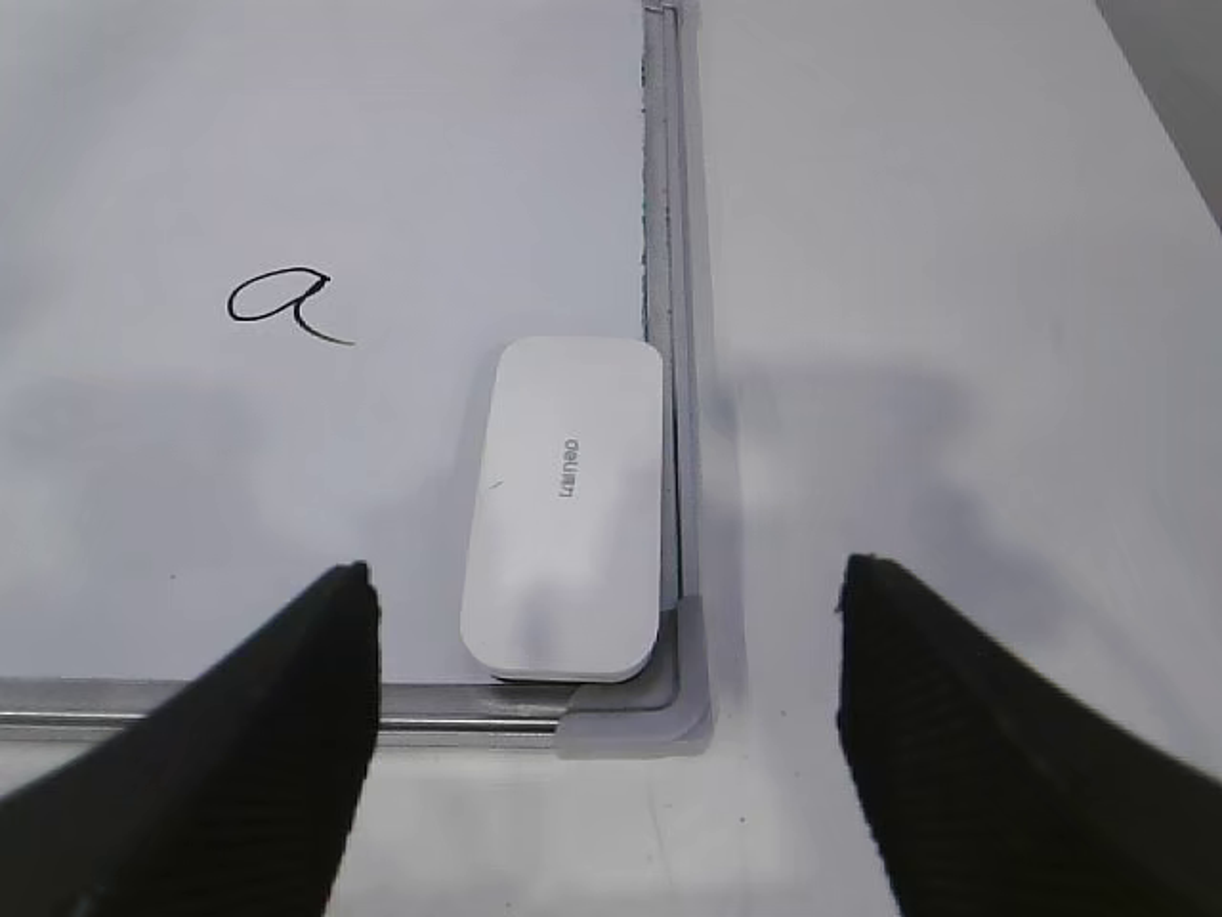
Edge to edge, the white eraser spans 5.9 cm.
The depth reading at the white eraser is 29.7 cm.
